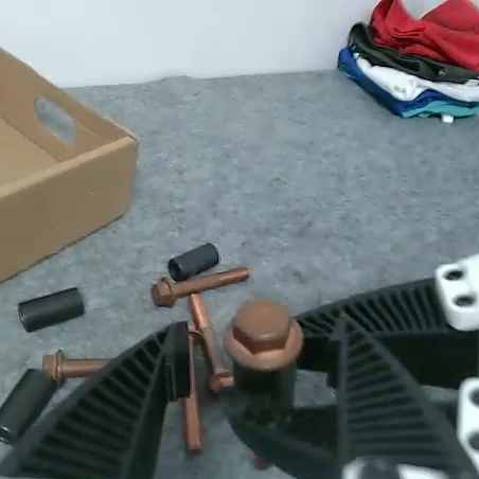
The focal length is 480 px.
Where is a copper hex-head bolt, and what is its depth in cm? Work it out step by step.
Location: (264, 338)
Edge pixels: (231, 323), (300, 350)
Size in the image = √((300 - 231)² + (350 - 323)²) = 74 px
Real size ≈ 2.0 cm
Distance from the camera = focal length · real size / size in the image = 480 · 2.0 / 74 = 13.0 cm
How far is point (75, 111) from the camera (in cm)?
36.2
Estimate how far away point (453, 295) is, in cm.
13.0
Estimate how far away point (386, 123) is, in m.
0.595
